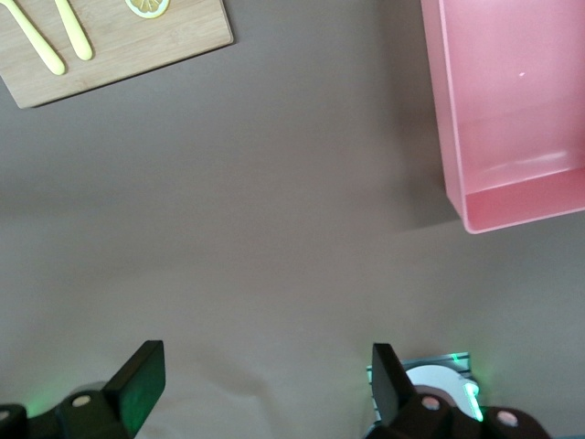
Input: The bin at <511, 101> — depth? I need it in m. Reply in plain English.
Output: Looking through the camera, the bin at <511, 101> is about 0.479m away.
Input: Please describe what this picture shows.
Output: The picture shows a grey surface with a pink bin, a wooden board holding two pale yellow utensil-like items and a lemon slice, and black gripper parts along the bottom edge, with a white rounded object near the right-hand one.
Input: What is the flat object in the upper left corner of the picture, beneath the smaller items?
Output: A light wooden board
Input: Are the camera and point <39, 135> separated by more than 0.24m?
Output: Yes.
